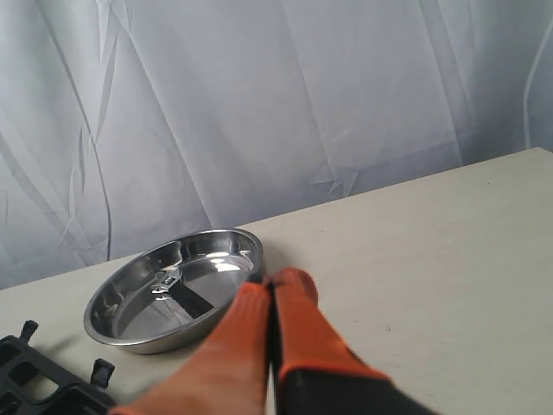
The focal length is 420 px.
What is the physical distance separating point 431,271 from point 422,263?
2.0 centimetres

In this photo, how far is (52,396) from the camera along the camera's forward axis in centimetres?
41.1

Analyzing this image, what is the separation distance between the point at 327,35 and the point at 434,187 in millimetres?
279

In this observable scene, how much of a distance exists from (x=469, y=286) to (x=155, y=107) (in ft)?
1.76

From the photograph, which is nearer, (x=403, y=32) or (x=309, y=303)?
(x=309, y=303)

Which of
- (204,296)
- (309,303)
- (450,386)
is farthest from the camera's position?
(204,296)

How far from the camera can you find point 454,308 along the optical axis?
0.40 metres

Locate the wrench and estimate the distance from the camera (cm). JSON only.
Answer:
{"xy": [186, 295], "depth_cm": 55.5}

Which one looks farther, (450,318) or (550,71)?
(550,71)

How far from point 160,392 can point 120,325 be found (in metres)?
0.54

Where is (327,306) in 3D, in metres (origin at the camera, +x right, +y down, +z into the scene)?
(0.056, 0.126, 0.457)

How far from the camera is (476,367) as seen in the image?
33.7cm

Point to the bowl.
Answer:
(130, 337)

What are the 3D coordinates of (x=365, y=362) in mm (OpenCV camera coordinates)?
(79, 152, 375)

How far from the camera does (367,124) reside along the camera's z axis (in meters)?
0.71

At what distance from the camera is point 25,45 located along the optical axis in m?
0.68

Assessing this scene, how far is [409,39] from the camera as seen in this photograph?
2.142 feet

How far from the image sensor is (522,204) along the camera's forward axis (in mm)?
519

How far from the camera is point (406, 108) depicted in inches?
27.27
